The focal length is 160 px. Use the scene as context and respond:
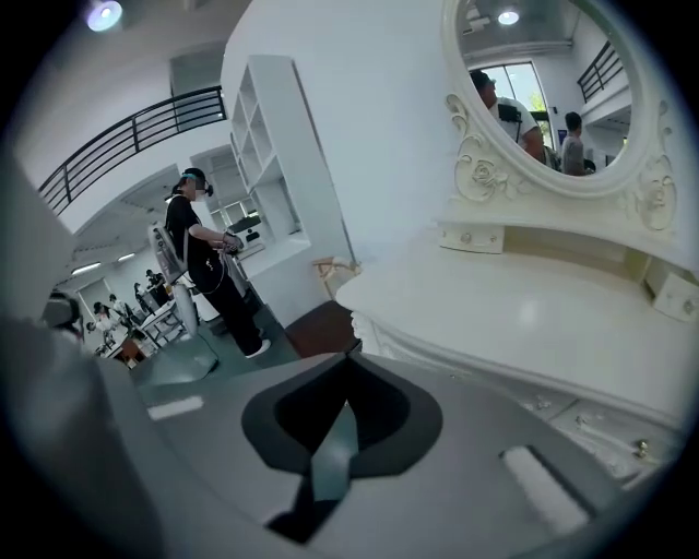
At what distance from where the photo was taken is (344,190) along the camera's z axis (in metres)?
0.852

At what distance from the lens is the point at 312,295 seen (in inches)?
37.47

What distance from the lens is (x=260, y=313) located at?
180.7 centimetres

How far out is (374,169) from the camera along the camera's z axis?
0.650 m

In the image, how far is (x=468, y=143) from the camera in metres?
0.320

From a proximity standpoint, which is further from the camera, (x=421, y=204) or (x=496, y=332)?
(x=421, y=204)

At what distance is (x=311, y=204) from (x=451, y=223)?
70.1 cm

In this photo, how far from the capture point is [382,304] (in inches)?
12.79

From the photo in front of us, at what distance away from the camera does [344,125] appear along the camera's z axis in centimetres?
61.1

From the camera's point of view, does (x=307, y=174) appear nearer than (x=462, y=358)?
No

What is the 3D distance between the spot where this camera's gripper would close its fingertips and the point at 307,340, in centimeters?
73.8

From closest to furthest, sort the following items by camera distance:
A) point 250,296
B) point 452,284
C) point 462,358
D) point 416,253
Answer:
point 462,358
point 452,284
point 416,253
point 250,296

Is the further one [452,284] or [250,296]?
[250,296]

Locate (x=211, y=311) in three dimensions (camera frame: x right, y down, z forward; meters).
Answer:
(-1.602, 0.410, 1.536)

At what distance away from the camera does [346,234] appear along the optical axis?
1027mm

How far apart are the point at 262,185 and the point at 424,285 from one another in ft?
4.825

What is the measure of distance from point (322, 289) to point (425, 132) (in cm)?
90.5

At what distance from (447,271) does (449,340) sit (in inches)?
7.45

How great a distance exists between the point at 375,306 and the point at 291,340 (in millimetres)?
643

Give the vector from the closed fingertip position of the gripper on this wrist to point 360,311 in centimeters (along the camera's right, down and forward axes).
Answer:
(2.7, 2.1, 22.9)

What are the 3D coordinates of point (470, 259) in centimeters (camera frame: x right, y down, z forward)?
(29.6, -4.1, 35.7)

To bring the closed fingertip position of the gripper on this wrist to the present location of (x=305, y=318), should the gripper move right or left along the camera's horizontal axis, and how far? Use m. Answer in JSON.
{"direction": "left", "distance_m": 0.256}

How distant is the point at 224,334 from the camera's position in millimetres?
1625

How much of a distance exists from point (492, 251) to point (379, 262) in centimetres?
30.6

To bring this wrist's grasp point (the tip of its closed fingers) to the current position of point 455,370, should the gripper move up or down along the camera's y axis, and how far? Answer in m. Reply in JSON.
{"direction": "down", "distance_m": 0.095}

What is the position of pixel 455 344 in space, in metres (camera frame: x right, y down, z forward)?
(0.150, 0.098, 0.203)

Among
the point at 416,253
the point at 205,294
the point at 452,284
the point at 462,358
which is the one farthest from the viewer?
the point at 205,294
